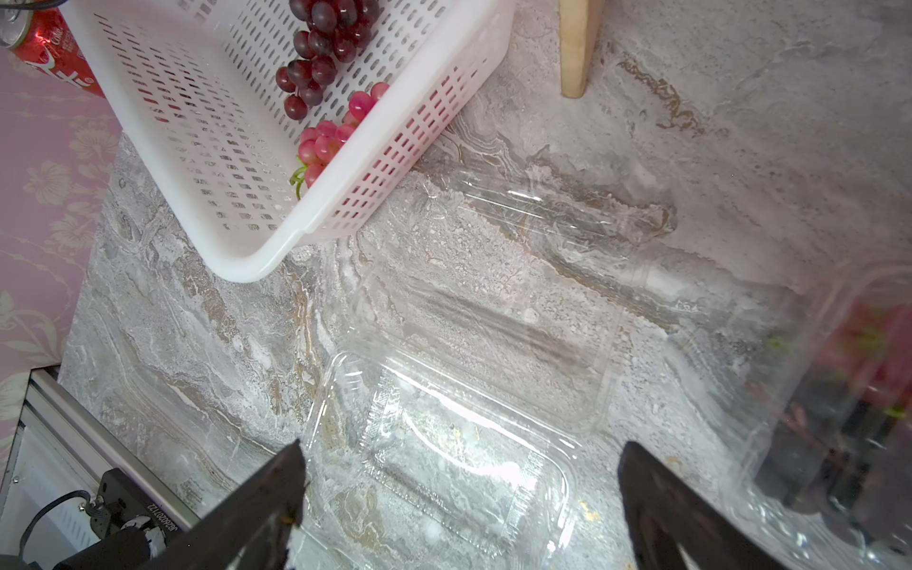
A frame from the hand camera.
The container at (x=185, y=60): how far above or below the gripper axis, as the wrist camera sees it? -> up 0.125m
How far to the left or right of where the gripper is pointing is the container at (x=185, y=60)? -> left 0.256m
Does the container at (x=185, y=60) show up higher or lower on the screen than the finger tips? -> higher
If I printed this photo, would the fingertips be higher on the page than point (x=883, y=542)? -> yes
